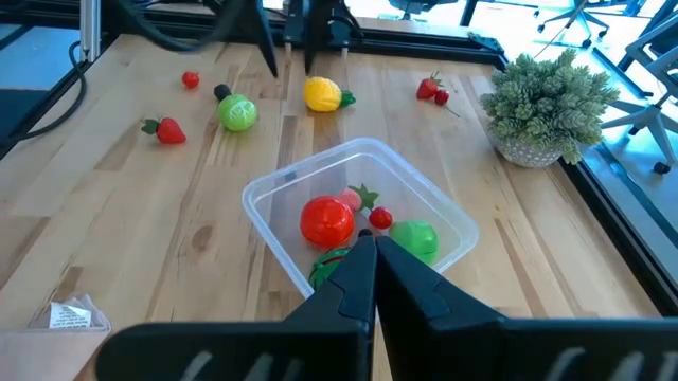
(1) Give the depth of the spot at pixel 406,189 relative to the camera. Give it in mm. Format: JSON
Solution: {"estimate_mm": 435}
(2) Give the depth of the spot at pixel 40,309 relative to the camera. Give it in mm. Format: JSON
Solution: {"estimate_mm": 291}
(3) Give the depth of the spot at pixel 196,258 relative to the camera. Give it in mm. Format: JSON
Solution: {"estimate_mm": 340}
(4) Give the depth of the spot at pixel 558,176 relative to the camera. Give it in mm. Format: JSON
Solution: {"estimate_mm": 495}
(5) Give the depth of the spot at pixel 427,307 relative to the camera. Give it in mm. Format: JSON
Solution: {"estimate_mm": 62}
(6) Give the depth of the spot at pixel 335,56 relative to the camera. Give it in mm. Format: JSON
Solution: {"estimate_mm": 661}
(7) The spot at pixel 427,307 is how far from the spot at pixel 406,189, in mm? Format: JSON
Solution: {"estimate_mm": 379}
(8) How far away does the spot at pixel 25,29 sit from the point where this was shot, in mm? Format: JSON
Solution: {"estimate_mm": 597}
